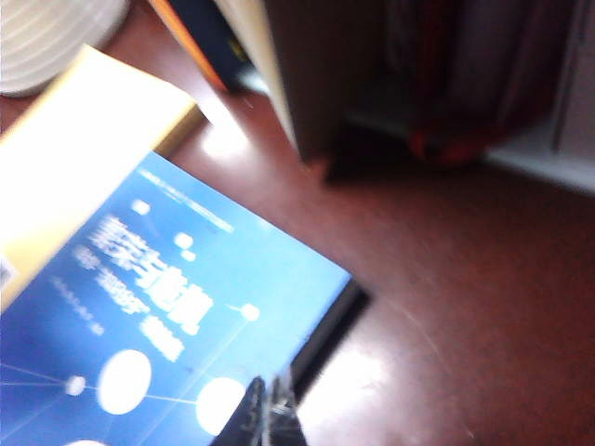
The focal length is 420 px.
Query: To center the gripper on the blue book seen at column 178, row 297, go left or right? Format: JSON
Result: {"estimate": "left"}
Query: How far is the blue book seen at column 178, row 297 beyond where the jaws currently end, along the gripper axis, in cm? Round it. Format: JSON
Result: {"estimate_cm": 10}
